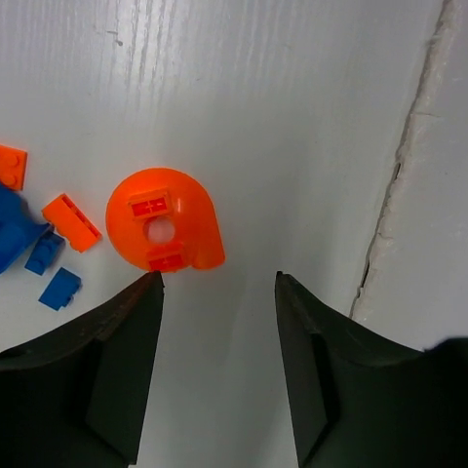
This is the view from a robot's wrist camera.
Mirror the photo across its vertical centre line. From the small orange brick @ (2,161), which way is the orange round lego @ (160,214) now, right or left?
left
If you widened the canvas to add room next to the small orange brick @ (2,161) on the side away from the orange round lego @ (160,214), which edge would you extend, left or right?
left
